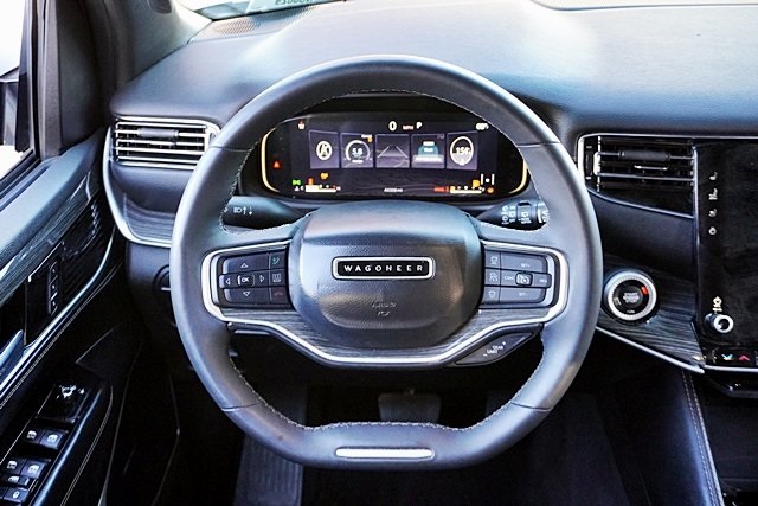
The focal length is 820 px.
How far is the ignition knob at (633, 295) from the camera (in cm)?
90.5
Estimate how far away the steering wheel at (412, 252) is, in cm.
76.5
